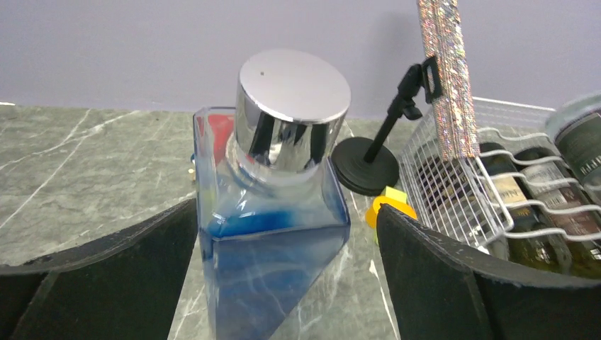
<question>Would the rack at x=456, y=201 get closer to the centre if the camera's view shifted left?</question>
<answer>no</answer>
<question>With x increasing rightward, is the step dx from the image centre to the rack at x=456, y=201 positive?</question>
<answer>yes</answer>
